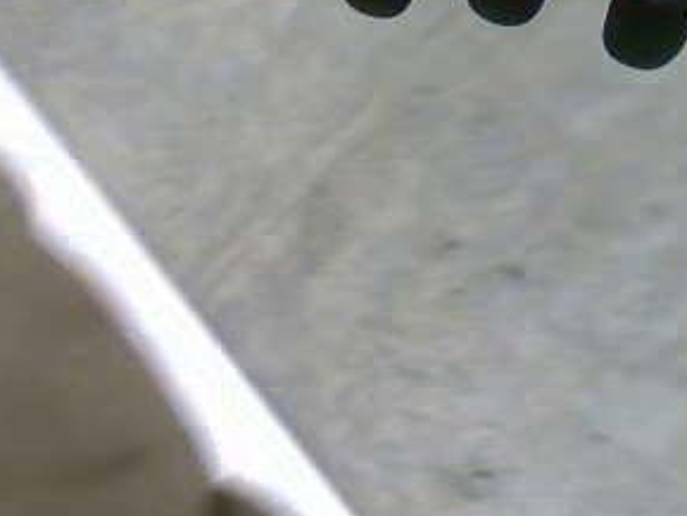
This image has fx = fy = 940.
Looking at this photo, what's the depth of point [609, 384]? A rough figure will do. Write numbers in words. Five hundred thirty-three millimetres
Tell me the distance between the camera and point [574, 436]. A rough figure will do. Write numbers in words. Five hundred thirty-six millimetres
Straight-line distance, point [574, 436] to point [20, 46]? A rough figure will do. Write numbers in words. Four hundred eighty-three millimetres
